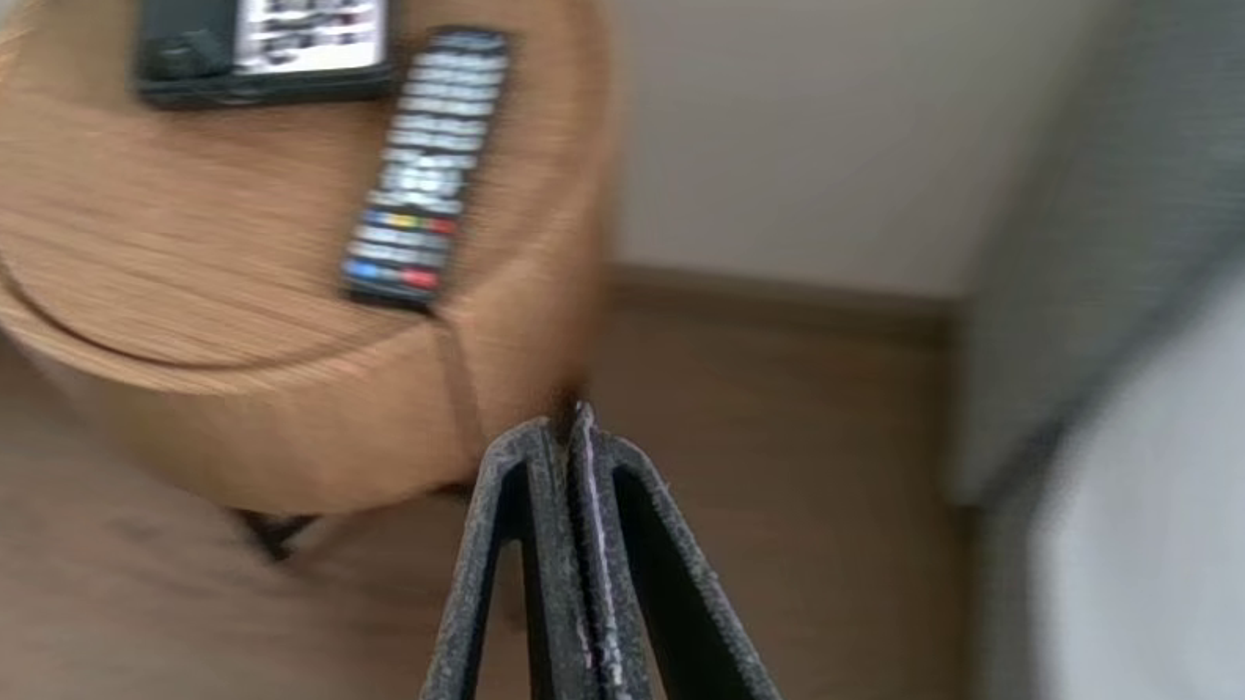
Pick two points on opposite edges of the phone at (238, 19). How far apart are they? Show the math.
Actual span ≈ 13.9 cm
Edges: (139, 19), (392, 19)
Apparent span = 392 - 139 = 253 px
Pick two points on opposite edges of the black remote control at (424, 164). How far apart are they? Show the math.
Actual span ≈ 5.0 cm
Edges: (384, 151), (470, 181)
Apparent span = √((470 - 384)² + (181 - 151)²) = 91 px
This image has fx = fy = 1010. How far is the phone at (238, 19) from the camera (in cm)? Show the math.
Distance = focal length · actual span / apparent span = 1010 · 13.9 / 253 = 55.5 cm
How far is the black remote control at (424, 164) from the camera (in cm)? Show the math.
Distance = focal length · actual span / apparent span = 1010 · 5.0 / 91 = 55.5 cm
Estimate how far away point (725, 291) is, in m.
1.10
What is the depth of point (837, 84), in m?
0.82
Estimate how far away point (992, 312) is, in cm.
85.7
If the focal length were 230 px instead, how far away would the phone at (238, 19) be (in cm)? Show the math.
Distance = focal length · actual span / apparent span = 230 · 13.9 / 253 = 12.6 cm
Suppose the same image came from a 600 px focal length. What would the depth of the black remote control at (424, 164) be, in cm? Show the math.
Distance = focal length · actual span / apparent span = 600 · 5.0 / 91 = 33.0 cm
